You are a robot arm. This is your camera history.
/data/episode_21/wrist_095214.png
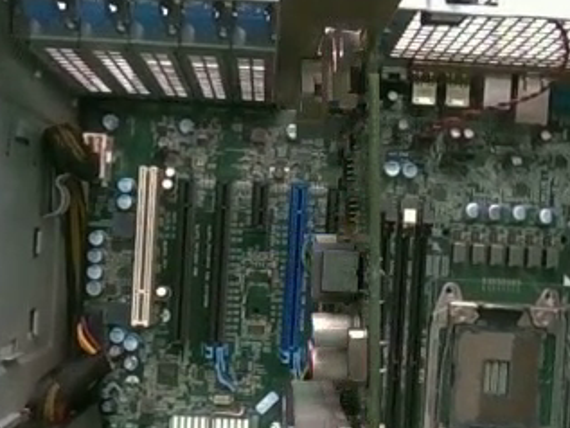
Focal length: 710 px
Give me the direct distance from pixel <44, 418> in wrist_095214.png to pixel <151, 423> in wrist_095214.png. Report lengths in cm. 8.1 cm
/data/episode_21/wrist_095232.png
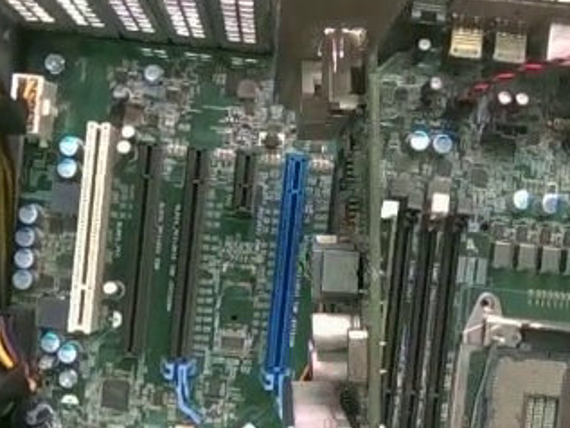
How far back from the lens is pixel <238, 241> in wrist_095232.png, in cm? 30.1 cm
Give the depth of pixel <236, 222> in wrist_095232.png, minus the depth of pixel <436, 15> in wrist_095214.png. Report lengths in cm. 4.5 cm
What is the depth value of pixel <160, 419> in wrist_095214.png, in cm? 38.5 cm
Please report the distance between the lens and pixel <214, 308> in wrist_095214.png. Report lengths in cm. 38.2 cm
